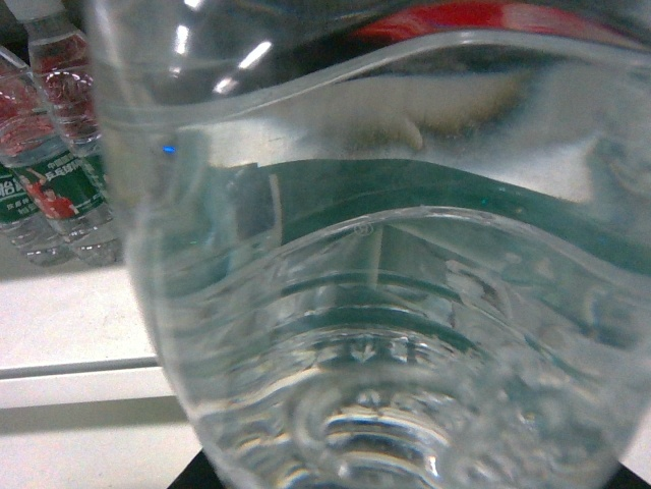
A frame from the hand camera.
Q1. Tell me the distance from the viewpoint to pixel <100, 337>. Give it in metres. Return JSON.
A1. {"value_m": 0.328}

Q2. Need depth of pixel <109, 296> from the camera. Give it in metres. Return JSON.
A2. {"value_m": 0.363}

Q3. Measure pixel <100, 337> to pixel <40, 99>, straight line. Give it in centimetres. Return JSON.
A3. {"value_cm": 18.6}

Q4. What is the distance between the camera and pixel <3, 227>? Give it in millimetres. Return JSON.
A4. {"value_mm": 372}

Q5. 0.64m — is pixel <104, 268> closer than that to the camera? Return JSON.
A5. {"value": true}

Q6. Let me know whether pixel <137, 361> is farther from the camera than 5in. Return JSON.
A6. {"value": true}

